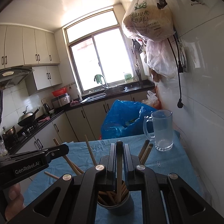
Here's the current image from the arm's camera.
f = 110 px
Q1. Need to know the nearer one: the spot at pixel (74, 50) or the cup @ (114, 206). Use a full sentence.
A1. In the comparison between the spot at pixel (74, 50) and the cup @ (114, 206), the closer to the camera is the cup @ (114, 206).

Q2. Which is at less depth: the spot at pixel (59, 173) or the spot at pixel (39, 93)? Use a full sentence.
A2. Weighing the spot at pixel (59, 173) against the spot at pixel (39, 93) for camera distance, the nearer is the spot at pixel (59, 173).

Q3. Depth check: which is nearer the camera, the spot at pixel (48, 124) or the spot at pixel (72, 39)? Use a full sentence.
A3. Of the spot at pixel (72, 39) and the spot at pixel (48, 124), the one nearer the lens is the spot at pixel (48, 124).

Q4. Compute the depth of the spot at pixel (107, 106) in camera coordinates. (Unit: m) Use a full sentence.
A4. In camera coordinates, the spot at pixel (107, 106) has a depth of 1.49 m.

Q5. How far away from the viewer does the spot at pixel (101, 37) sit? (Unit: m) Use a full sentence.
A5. Looking through the camera, the spot at pixel (101, 37) is about 1.71 m away.

